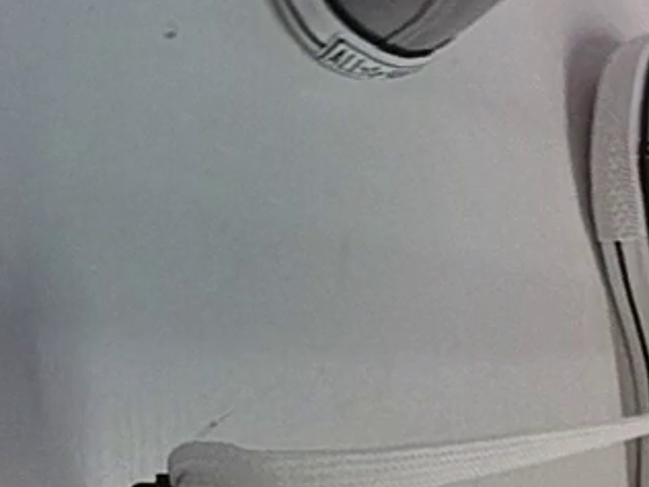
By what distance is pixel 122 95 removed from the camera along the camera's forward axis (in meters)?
0.196

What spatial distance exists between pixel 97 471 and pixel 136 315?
4.5 cm

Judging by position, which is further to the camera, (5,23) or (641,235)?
(641,235)

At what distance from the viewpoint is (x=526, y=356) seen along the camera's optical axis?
0.809 feet

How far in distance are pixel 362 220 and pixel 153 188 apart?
0.068m

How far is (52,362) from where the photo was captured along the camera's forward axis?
0.573ft

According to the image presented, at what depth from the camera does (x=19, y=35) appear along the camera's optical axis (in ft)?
0.603

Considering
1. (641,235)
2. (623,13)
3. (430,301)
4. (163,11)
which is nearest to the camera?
(163,11)

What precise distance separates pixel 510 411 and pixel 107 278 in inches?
5.71

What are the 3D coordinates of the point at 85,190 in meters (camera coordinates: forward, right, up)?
(0.186, -0.066, 0.014)

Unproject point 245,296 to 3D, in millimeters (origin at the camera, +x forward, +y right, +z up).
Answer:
(202, -23, -16)

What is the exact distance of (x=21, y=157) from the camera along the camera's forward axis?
0.179 meters

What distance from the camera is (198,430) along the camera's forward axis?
0.190 m

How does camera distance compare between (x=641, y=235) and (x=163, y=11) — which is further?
(x=641, y=235)

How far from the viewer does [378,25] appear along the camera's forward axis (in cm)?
20.2

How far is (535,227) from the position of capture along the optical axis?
25.9cm

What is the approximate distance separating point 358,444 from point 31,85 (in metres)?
0.145

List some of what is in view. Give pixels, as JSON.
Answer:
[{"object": "white lace", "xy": [469, 455]}]
